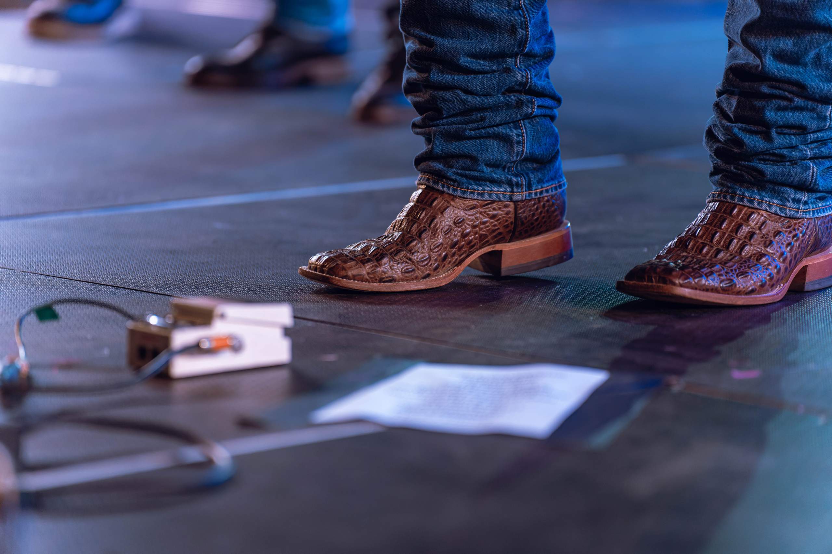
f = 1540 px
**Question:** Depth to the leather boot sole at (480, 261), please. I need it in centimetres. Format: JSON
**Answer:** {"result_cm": 173.0}

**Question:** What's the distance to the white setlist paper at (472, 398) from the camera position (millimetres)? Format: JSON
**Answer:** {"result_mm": 1300}

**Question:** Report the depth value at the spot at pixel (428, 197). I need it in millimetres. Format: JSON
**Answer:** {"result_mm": 1683}

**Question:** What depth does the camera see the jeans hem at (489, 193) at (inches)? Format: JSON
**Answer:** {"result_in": 66.5}

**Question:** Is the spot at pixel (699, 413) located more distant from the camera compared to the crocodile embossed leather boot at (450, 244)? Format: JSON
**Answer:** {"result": false}

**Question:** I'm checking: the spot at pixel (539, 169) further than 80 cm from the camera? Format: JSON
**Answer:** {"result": true}

